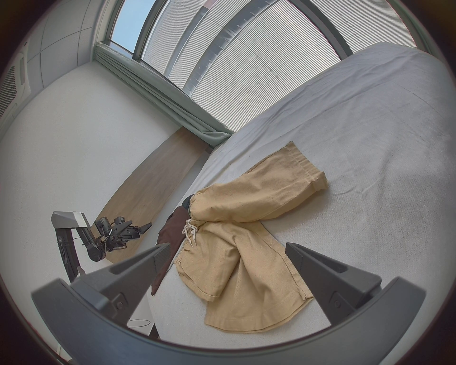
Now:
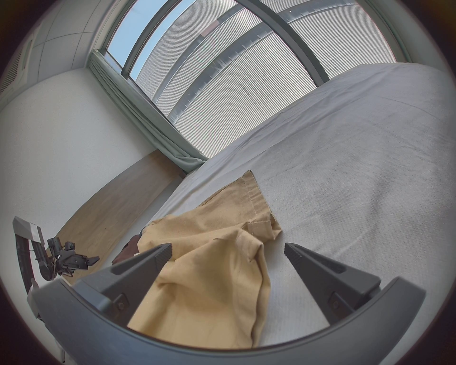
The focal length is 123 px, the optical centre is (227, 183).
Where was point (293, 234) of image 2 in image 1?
[336, 182]
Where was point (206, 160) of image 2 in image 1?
[232, 133]
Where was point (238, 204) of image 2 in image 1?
[289, 167]
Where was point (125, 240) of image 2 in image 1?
[167, 212]
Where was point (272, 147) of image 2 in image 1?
[308, 121]
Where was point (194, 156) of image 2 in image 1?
[220, 130]
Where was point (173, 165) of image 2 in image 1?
[200, 141]
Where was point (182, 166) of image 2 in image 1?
[209, 141]
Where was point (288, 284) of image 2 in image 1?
[338, 210]
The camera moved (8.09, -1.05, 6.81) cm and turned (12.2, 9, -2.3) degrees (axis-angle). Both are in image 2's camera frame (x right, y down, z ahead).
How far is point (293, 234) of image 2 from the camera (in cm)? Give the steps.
Same point in image 1: (336, 182)
Lens distortion: too large to triangulate
Estimated depth ≈ 11.4 cm
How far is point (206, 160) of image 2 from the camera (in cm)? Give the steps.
Same point in image 1: (232, 133)
Lens distortion: small
Corrected for the turn = (232, 133) rotated by (-12.2, -9, 2.3) degrees = (214, 161)
Shift in x = 214 - 206 = 8 px, too small to triangulate
Estimated depth ≈ 126.9 cm
